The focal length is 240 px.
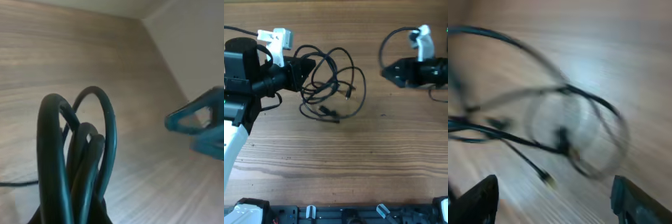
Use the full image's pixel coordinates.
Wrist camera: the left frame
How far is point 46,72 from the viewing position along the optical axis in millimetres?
492

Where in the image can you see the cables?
(73, 154)

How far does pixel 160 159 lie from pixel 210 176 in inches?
10.11

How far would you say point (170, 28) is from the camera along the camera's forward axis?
3.066ft

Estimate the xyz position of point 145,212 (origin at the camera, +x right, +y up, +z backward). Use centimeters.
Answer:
(7.1, -21.7, -53.0)

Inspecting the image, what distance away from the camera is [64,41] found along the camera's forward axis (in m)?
0.58

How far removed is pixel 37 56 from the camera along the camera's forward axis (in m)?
0.49

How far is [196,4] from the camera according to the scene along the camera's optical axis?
2.836 feet

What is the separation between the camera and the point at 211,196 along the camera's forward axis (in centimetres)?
76.2

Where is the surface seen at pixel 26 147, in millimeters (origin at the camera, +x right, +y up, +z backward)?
(-146, -61, -386)

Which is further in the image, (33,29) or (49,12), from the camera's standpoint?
(49,12)

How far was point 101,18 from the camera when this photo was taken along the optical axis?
757 millimetres

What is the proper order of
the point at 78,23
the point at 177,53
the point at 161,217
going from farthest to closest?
the point at 177,53
the point at 78,23
the point at 161,217

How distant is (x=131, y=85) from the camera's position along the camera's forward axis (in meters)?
0.71

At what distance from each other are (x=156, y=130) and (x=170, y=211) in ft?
0.71

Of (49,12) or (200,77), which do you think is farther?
(200,77)

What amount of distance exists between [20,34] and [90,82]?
0.20m

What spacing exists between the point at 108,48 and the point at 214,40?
0.39 m
